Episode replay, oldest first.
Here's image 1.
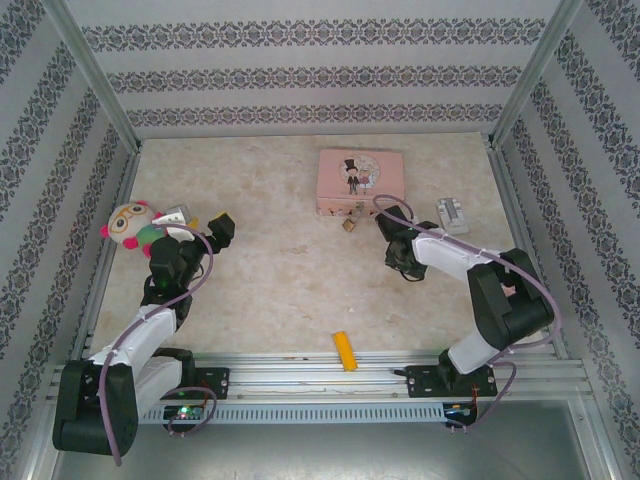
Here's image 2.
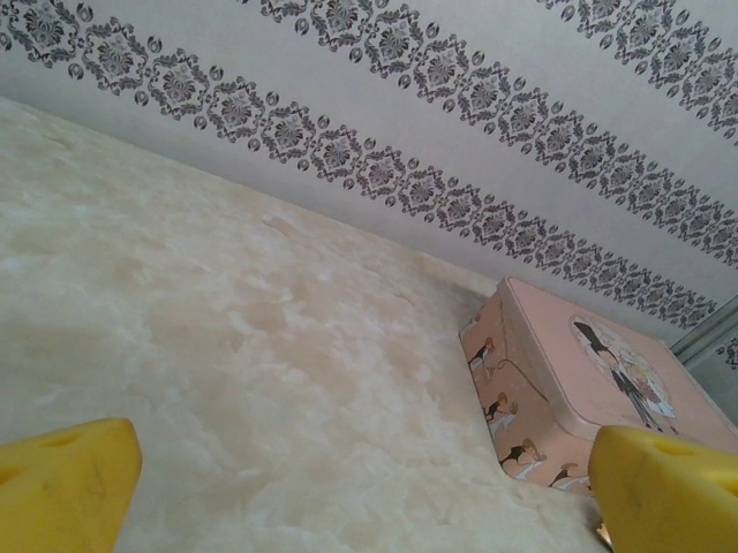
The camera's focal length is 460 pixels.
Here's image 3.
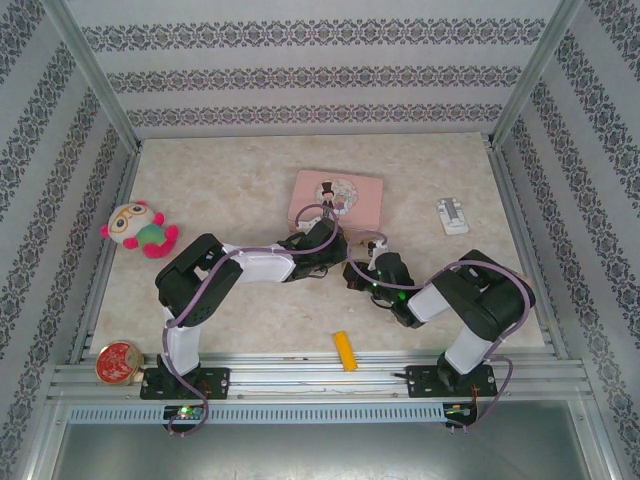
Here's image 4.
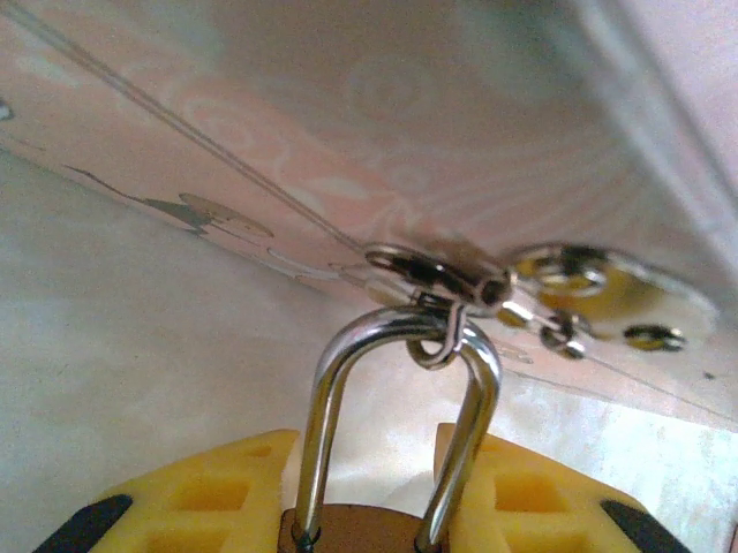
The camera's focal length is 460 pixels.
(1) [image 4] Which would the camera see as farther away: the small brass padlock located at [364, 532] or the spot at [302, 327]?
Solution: The spot at [302, 327] lies farther out.
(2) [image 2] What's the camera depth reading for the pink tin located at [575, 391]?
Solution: Looks like 354 mm.
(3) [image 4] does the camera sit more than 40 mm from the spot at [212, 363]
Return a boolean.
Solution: True
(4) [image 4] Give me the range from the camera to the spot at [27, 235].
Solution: Estimated at 76 mm.
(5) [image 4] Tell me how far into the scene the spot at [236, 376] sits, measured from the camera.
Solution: About 100 mm from the camera.
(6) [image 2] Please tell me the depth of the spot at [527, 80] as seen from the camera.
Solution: 503 mm, roughly.
